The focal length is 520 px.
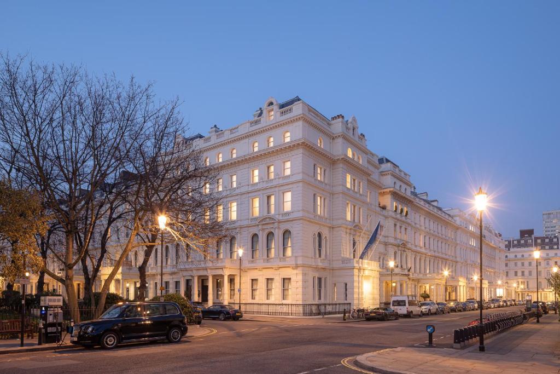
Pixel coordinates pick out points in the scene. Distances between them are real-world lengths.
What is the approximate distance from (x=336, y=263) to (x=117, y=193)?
100 ft

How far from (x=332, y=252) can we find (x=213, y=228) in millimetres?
23662

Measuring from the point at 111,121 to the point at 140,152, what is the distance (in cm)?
218

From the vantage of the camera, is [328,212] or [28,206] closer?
[28,206]

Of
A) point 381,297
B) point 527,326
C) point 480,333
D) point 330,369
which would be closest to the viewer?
point 330,369

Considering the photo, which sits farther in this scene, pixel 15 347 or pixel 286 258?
pixel 286 258

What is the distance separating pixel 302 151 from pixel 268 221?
25.8 ft

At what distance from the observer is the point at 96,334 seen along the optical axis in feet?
67.5

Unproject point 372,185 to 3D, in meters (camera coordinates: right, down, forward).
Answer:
(11.66, -0.21, 66.00)

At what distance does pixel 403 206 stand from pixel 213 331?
52357mm

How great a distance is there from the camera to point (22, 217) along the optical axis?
23.0m

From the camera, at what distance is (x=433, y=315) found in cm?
5569

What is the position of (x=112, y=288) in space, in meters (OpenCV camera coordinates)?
(-22.60, 13.68, 70.94)

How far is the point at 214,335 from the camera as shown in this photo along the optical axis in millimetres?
27016

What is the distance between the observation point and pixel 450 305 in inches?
2584

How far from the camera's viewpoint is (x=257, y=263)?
52.9 metres

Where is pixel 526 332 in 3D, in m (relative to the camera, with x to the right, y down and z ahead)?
(14.09, 8.27, 29.94)

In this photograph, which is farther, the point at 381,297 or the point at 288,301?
the point at 381,297

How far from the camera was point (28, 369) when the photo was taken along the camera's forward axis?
50.0 ft

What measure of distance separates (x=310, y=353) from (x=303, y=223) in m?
31.1

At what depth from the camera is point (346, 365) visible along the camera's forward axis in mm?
16203

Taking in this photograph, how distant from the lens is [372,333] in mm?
28734

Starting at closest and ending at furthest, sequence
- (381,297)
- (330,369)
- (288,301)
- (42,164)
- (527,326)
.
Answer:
(330,369)
(42,164)
(527,326)
(288,301)
(381,297)
